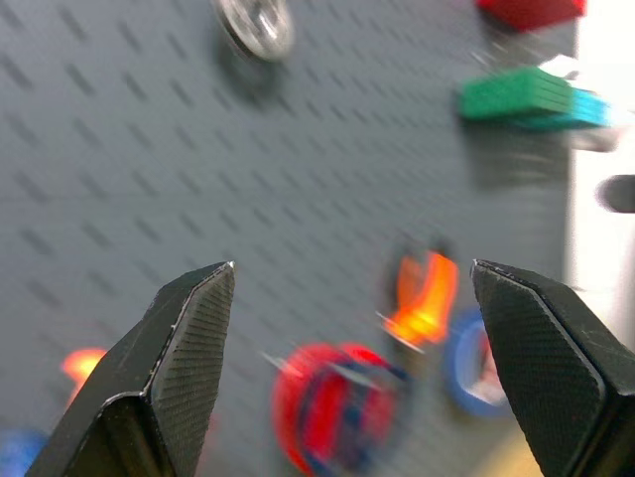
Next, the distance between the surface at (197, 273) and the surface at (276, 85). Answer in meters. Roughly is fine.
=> roughly 0.19 meters
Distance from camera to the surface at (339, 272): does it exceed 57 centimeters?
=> No.
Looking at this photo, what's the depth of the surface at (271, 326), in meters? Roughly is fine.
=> Around 0.26 meters.
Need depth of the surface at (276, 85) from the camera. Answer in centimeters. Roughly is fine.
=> 25 centimeters from the camera.
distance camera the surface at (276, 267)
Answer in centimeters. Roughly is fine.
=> Roughly 26 centimeters.
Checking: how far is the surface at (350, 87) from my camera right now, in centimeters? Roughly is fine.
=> Estimated at 29 centimeters.
